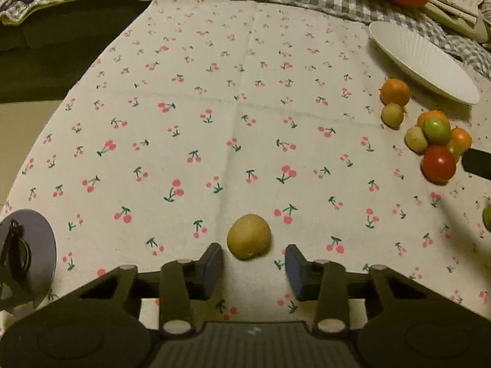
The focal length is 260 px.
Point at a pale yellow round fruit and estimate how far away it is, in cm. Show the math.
Position in the image: (249, 237)
Edges: (226, 244), (270, 229)
Span in pixels = √((270 − 226)² + (244 − 229)²) = 46 px
Physical span ≈ 2.9 cm
Depth = focal length × physical span / span in pixels = 260 × 2.9 / 46 = 16.4 cm
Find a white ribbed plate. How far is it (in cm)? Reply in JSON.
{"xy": [423, 57], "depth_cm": 35.6}
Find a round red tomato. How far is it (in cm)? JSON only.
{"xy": [438, 163], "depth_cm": 20.9}
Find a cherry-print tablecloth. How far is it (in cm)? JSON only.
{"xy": [187, 110], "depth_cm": 22.7}
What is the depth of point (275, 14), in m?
0.372
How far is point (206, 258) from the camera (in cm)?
12.3
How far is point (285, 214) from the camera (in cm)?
18.6
